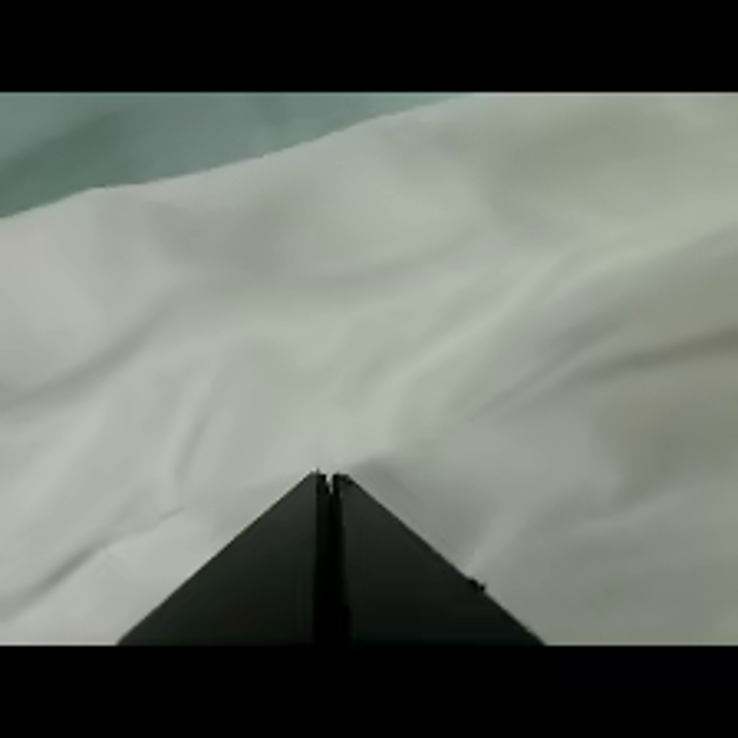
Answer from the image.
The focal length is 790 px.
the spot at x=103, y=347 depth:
227 mm
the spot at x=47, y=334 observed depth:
219 mm
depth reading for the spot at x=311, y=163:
254 mm
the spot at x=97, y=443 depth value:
229 mm
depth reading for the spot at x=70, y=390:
225 mm
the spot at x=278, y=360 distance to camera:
253 mm
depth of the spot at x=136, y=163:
227 mm
